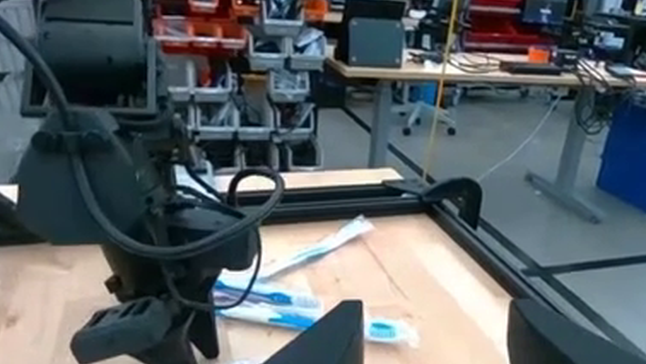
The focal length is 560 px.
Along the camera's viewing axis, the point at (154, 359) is 15.9 inches out.
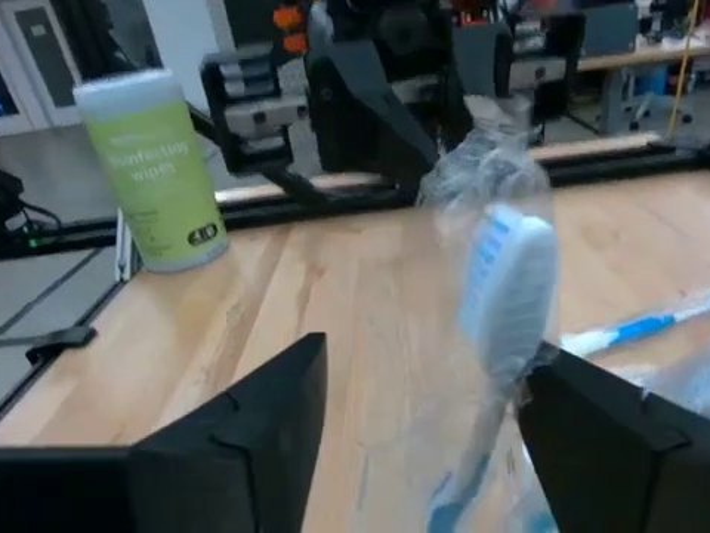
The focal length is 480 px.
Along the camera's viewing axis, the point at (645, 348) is 12.9 inches out.
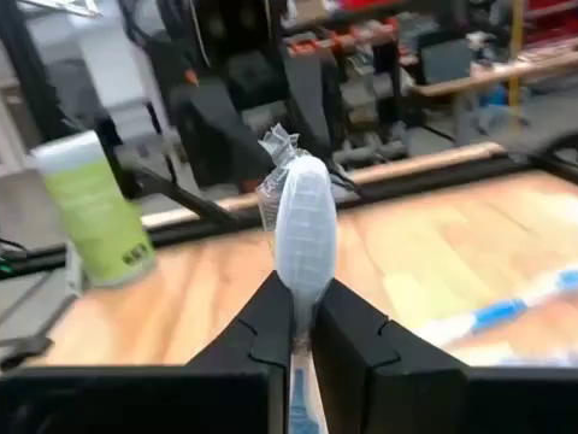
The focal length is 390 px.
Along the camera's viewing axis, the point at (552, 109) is 147.0 inches out.
